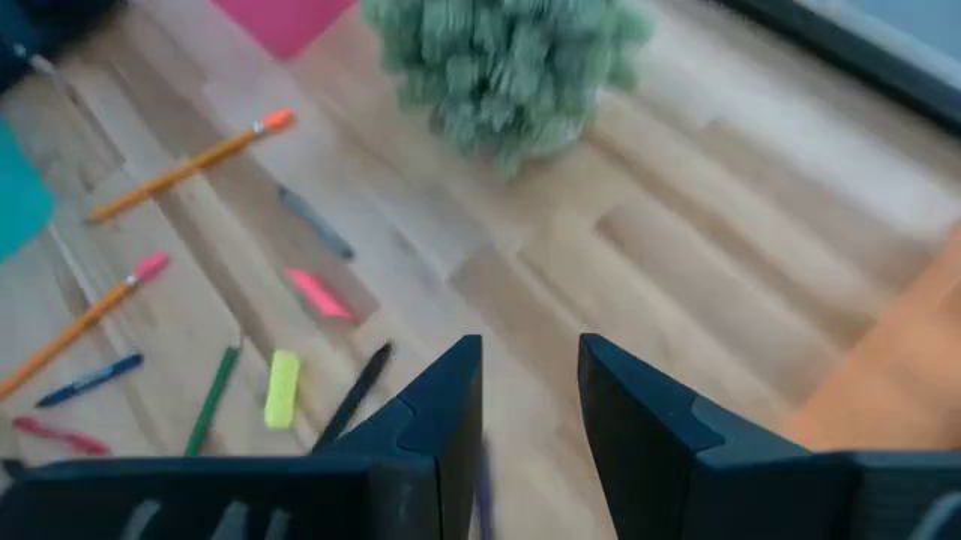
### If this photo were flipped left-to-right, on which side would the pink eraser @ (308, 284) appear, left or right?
Right.

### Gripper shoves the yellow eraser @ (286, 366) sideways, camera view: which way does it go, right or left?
Left.

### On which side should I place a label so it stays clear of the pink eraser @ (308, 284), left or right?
Right.

